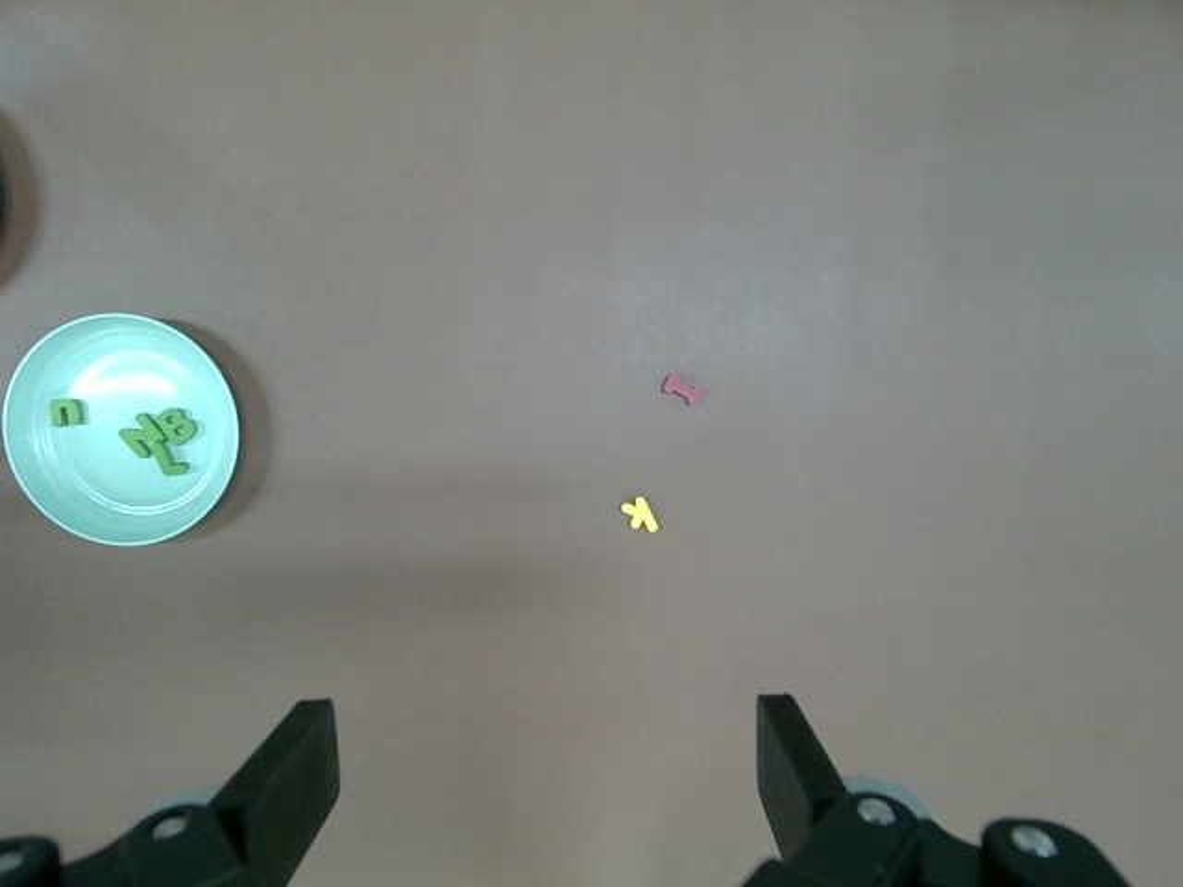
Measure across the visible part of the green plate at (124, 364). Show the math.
True size ≈ 18.6 cm
Edges: (121, 315), (121, 544)
Size in the image = 544 - 315 = 229 px
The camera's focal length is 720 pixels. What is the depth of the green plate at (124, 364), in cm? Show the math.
Distance = focal length * true size / size in the image = 720 * 18.6 / 229 = 58.5 cm
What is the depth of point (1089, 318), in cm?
59.5
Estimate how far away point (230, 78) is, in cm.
56.7
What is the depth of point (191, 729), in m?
0.620
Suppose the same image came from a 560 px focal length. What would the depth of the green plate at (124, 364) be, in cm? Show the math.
Distance = focal length * true size / size in the image = 560 * 18.6 / 229 = 45.5 cm
